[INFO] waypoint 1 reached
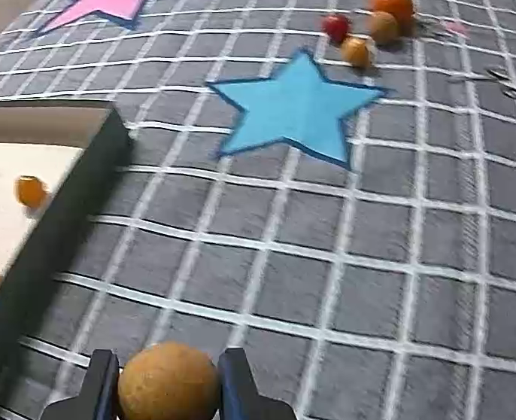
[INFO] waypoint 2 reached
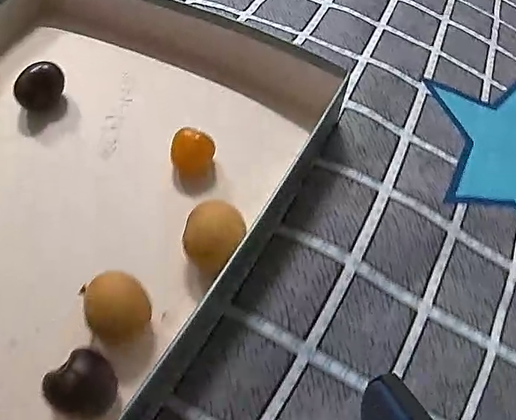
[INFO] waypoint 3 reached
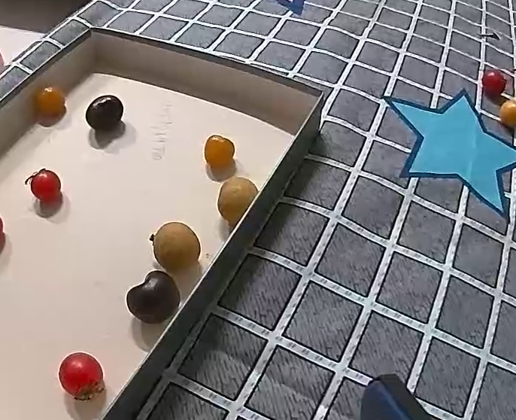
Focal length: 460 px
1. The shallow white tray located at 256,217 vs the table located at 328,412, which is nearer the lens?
The table.
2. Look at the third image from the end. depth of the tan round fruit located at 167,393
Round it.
4 in.
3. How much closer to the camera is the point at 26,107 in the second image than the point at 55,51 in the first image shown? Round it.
8 in.
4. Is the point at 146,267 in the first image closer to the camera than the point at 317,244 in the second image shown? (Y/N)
N.
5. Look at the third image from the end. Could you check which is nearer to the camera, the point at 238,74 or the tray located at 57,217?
The tray located at 57,217.
